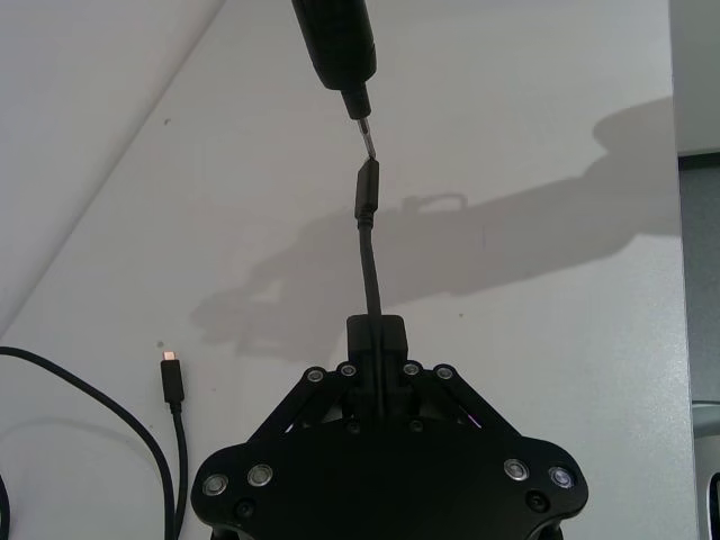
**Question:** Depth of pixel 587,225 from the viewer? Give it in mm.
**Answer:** roughly 297 millimeters

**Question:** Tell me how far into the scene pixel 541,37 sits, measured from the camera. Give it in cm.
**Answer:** roughly 41.4 centimeters

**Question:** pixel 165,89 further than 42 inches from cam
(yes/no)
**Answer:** no

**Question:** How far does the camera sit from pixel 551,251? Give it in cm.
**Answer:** roughly 29.0 centimeters

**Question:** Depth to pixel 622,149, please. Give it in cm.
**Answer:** roughly 32.7 centimeters

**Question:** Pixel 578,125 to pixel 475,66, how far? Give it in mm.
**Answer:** roughly 118 millimeters

